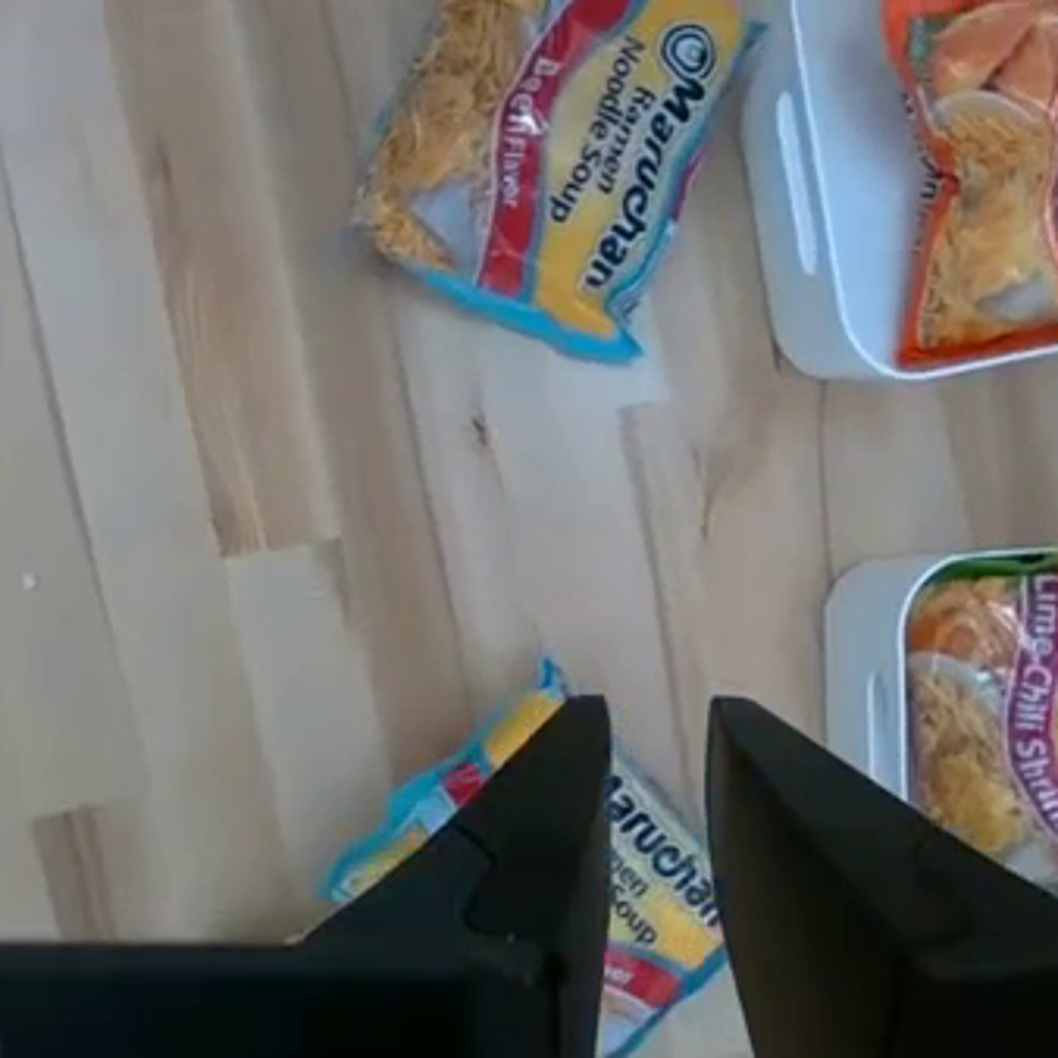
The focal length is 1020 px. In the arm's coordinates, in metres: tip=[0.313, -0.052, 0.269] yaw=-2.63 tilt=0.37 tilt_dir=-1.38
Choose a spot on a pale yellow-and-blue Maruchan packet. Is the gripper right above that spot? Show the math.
Pale yellow-and-blue Maruchan packet: at (662, 959)
Spot straight below the gripper: (507, 613)
Offset right in the picture: about 0.057 m
Offset up in the picture: about -0.127 m
Picture right, in the arm's axes = (cos(yaw), sin(yaw)) = (cos(-2.63), sin(-2.63)) = (-0.872, -0.490)
Picture up, in the arm's axes = (-sin(yaw), cos(yaw)) = (0.490, -0.872)
Move = offset right * picture right + offset up * picture up = 0.057 * (-0.872, -0.490) + (-0.127) * (0.490, -0.872) = (-0.112, 0.083) m
Goal = tip + move = (0.313, -0.052) + (-0.112, 0.083) = (0.201, 0.031) m
Distance to move = sqrt((-0.112)^2 + 0.083^2) = 0.139 m
Lined up (within 0.02 m)? 0.139 >= 0.02, so no
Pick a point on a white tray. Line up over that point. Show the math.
White tray: at (878, 590)
Spot straight below the gripper: (507, 613)
Offset right in the picture: about 0.131 m
Offset up in the picture: about 0.010 m
Picture right, in the arm's axes = (cos(yaw), sin(yaw)) = (cos(-2.63), sin(-2.63)) = (-0.872, -0.490)
Picture up, in the arm's axes = (-sin(yaw), cos(yaw)) = (0.490, -0.872)
Move = offset right * picture right + offset up * picture up = 0.131 * (-0.872, -0.490) + 0.010 * (0.490, -0.872) = (-0.109, -0.073) m
Goal = tip + move = (0.313, -0.052) + (-0.109, -0.073) = (0.204, -0.125) m
Distance to move = sqrt((-0.109)^2 + (-0.073)^2) = 0.131 m
Already lined up (within 0.02 m)? 0.131 >= 0.02, so no
